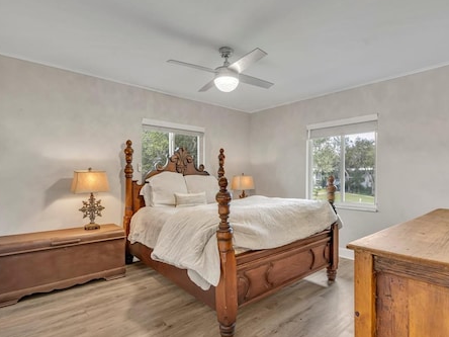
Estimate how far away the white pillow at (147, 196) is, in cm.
391.4
